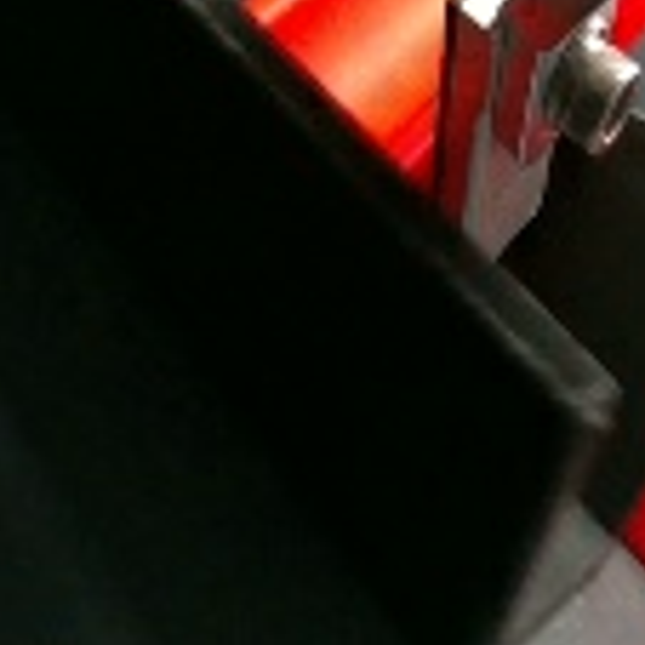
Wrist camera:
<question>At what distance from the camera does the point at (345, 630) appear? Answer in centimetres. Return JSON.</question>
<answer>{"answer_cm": 10.6}</answer>
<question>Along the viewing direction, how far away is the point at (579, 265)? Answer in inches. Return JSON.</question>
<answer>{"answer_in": 6.9}</answer>
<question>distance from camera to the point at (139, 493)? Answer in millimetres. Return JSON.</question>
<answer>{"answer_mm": 100}</answer>
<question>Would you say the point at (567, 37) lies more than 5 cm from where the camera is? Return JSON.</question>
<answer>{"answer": true}</answer>
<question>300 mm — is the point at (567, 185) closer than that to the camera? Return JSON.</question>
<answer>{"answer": true}</answer>
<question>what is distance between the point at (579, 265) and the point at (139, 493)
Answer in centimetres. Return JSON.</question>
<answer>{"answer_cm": 10.5}</answer>
